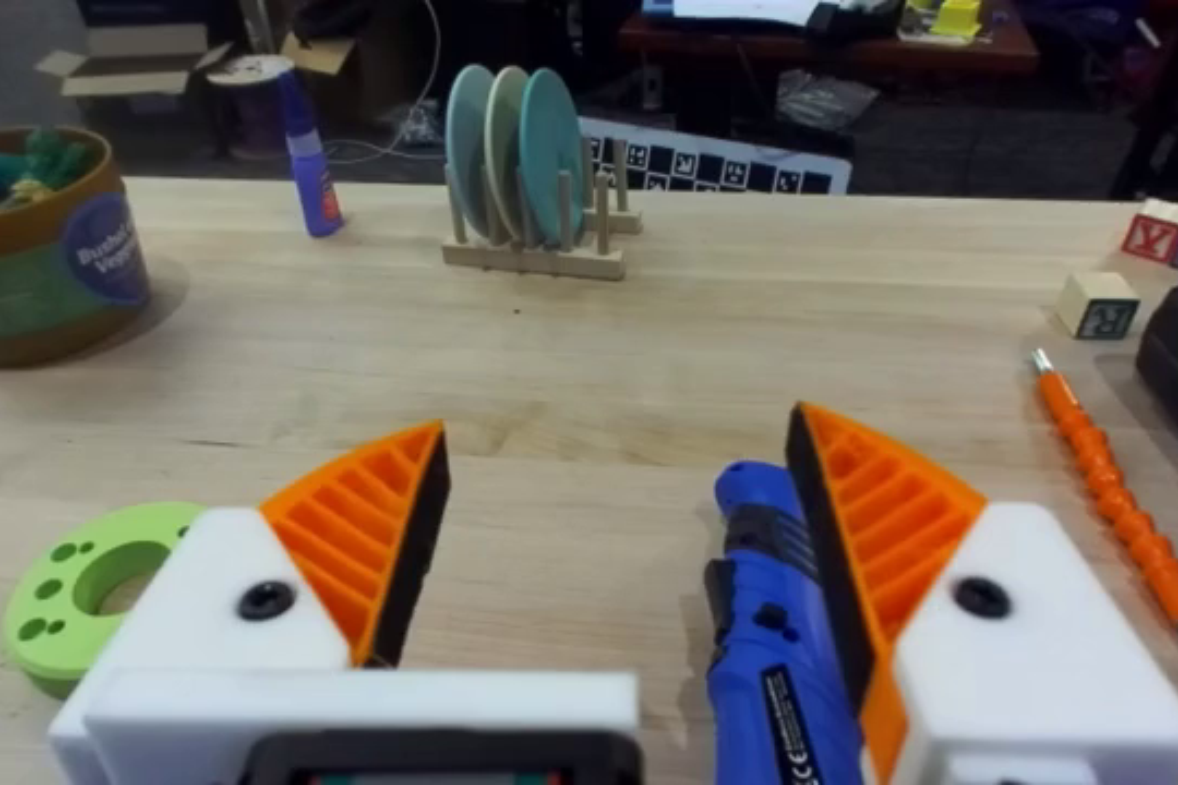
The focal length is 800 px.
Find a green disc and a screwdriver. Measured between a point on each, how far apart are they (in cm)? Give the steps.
Green disc: at (59, 629), depth ~ 31.6 cm
Screwdriver: at (1146, 544), depth ~ 34.9 cm
Offset in the image plane ~ 45.5 cm
Depth offset = 34.9 - 31.6 = 3.3 cm
Distance = sqrt(offset in the image plane**2 + depth offset**2) = sqrt(45.5**2 + 3.3**2) = 45.6 cm
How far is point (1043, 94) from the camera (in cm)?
320.0
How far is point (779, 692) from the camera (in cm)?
26.4
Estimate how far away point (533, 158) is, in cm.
51.0
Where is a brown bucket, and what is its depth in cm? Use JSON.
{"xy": [20, 282], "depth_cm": 44.3}
